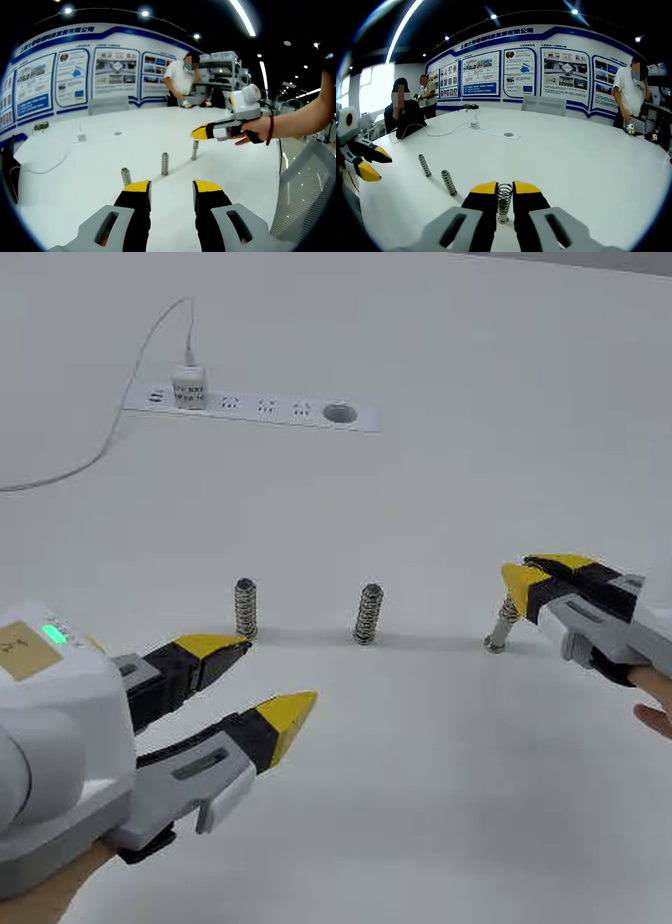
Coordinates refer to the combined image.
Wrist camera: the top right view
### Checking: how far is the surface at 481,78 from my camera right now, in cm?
Estimated at 233.0 cm.

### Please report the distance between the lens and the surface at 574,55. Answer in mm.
Its depth is about 1379 mm.

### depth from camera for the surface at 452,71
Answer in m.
Maybe 2.632 m.

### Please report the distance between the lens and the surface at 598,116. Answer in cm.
The surface at 598,116 sits about 153.9 cm away.

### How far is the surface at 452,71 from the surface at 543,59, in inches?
~98.0 in

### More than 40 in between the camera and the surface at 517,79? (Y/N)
Y

